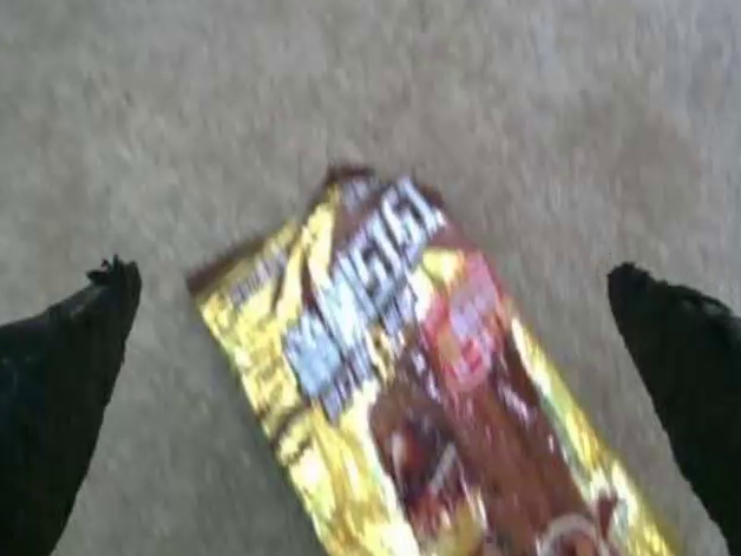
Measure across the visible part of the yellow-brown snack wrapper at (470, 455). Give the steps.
Physical size ≈ 6.9 cm
Edges: (327, 551), (569, 390)
Size in the image = √((569 - 327)² + (551 - 390)²) = 291 px
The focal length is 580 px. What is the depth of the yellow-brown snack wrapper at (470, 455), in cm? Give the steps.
Depth = focal length × physical size / size in the image = 580 × 6.9 / 291 = 13.8 cm
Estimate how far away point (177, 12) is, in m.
0.220
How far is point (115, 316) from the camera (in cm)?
10.9
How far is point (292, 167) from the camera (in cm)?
18.9
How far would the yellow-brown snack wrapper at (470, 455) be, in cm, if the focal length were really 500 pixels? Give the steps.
Depth = focal length × physical size / size in the image = 500 × 6.9 / 291 = 11.9 cm
